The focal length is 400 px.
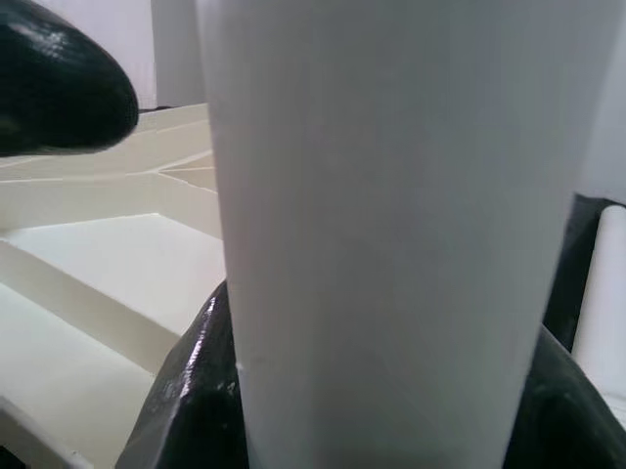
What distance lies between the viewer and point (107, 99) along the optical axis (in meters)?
0.069

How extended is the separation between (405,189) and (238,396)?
0.126 feet

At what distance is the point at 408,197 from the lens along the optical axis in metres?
0.050

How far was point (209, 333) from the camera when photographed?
0.065 meters

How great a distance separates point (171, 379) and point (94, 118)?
1.83 inches

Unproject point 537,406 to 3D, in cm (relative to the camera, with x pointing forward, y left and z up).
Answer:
(6.0, -3.4, -2.7)

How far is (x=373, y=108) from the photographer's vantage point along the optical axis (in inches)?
1.82

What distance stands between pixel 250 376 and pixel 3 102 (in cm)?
5.6

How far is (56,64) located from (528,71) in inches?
2.70

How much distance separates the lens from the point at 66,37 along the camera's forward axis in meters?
0.063

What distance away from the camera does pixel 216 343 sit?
6.3 cm

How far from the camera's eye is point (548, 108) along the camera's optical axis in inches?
1.88

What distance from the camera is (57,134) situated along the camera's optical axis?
67 mm

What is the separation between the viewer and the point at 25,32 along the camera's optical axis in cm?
6.0

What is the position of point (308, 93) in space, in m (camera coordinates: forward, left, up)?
(0.047, 0.001, 0.016)

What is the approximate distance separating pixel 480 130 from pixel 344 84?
0.056 feet

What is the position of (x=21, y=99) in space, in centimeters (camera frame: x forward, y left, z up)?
(6.2, 4.6, 2.0)
